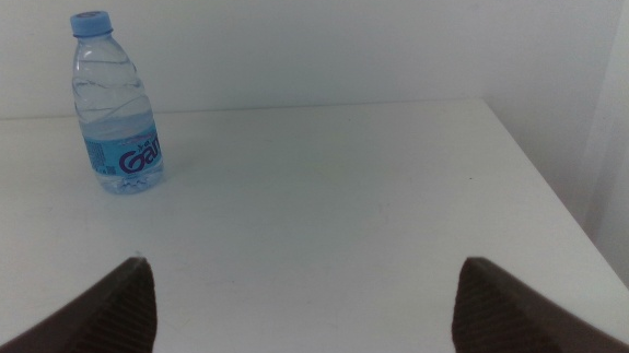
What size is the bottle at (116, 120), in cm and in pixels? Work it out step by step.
True size: about 16.9 cm
Edge pixels: (89, 12), (134, 192)
Size in pixels = sqrt((134 - 89)^2 + (192 - 12)^2) = 186 px
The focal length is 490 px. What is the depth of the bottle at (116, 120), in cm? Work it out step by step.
Depth = focal length * true size / size in pixels = 490 * 16.9 / 186 = 44.5 cm
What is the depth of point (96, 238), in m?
0.42
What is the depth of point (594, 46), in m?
0.59
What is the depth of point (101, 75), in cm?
43.2
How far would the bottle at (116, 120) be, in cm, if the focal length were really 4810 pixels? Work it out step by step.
Depth = focal length * true size / size in pixels = 4810 * 16.9 / 186 = 437.0 cm
